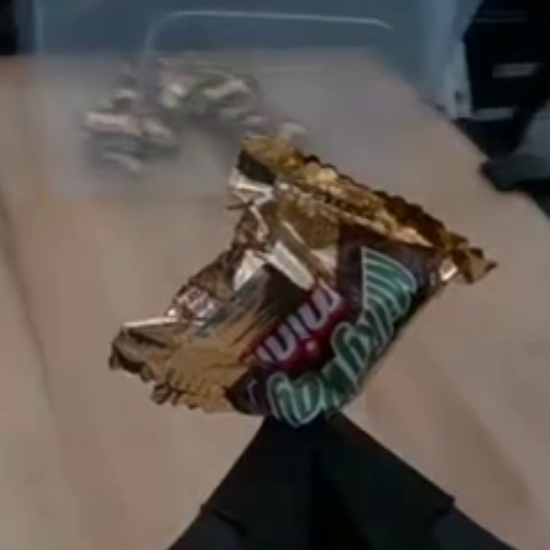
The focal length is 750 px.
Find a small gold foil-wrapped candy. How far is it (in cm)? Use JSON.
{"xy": [293, 304], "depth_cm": 9.9}
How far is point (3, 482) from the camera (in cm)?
28.0
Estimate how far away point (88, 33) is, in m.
0.334
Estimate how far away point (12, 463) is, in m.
0.286
